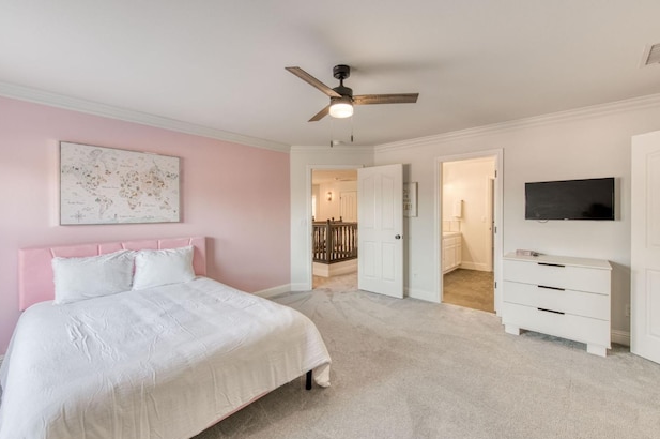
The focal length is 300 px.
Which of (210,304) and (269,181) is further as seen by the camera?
(269,181)

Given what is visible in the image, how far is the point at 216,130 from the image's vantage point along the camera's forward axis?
12.7ft

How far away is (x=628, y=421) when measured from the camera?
5.97 feet

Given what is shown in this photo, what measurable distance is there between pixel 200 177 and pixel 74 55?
179cm

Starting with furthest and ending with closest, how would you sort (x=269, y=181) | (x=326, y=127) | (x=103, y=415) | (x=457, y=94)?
(x=269, y=181)
(x=326, y=127)
(x=457, y=94)
(x=103, y=415)

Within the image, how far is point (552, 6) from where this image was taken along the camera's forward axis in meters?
1.56

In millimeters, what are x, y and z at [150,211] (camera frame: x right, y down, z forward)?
(-1975, -88, 3331)

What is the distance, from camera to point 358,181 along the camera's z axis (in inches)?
192

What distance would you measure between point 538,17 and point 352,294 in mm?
3837

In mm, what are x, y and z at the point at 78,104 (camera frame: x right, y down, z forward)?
(-2367, -1083, 2865)

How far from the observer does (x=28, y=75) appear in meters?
2.37

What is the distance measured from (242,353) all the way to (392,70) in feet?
7.24

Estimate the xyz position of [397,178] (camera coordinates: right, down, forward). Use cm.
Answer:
(100, -61, 443)

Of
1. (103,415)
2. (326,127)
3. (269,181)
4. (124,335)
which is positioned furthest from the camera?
(269,181)

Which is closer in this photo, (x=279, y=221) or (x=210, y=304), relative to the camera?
(x=210, y=304)

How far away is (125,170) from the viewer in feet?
10.3

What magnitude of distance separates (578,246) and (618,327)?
83cm

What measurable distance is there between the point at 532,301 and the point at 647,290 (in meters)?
0.86

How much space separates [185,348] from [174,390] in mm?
226

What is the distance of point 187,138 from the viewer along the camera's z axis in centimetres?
366

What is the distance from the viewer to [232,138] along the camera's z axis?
4053 mm

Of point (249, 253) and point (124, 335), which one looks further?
point (249, 253)

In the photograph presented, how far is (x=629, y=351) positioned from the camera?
2.69 metres
